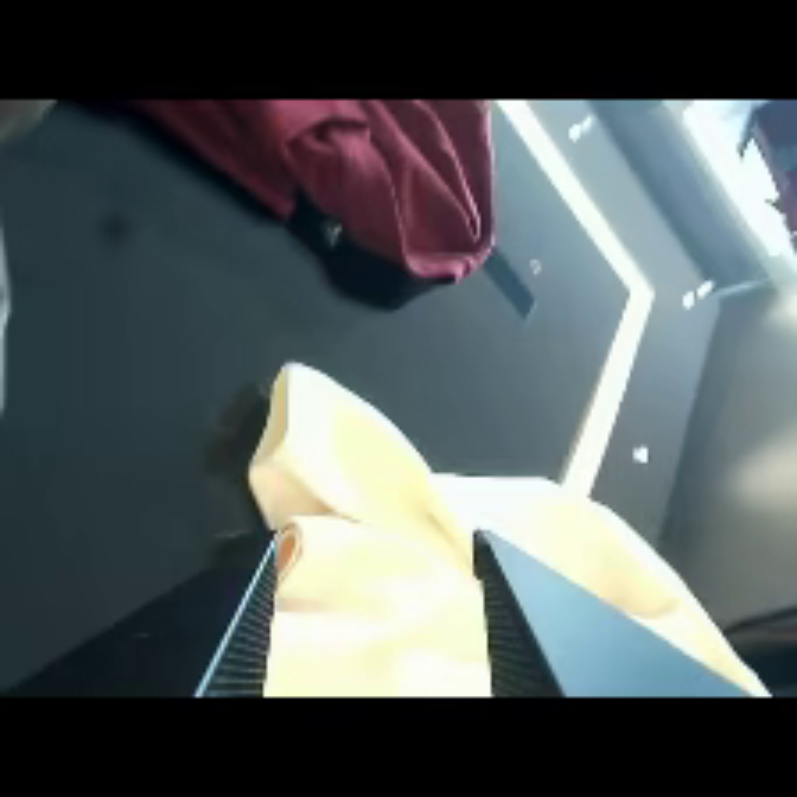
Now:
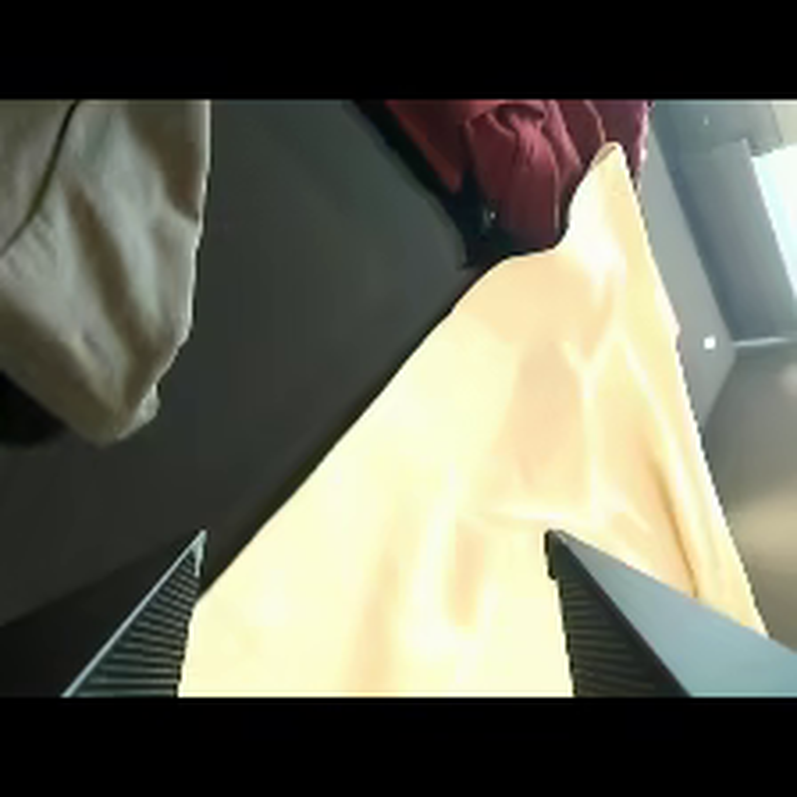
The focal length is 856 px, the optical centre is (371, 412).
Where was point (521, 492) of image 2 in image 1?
[420, 489]
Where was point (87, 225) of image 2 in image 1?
out of view
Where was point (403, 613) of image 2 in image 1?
[310, 632]
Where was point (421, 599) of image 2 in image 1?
[327, 614]
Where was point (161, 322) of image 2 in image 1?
out of view
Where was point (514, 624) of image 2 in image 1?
[437, 619]
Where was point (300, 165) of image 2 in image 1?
[116, 225]
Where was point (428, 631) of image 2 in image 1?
[340, 644]
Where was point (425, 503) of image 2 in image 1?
[314, 520]
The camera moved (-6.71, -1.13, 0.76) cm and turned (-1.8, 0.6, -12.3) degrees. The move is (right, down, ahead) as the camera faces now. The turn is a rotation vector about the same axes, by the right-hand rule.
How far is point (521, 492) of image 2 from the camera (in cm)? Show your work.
Match in image 1: (420, 489)
Lens distortion: small
Without the rotation = (420, 489) rotated by (1.8, -0.6, 12.3) degrees = (396, 470)
Parallax in x = 396 - 521 = -125 px
Pixels from centre = 396 - 371 = 25 px
Depth = (focal length · move right - pixels from centre · move ahead) / parallax = (856 · (-6.71) - 25 · 0.76) / (-125) = (-5743.76 - 19) / (-125) = -5762.76 / (-125) = 46.1 cm
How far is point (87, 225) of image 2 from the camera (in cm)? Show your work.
Match in image 1: out of view, so can't triangulate
Depth by eye ≈ 27.8 cm
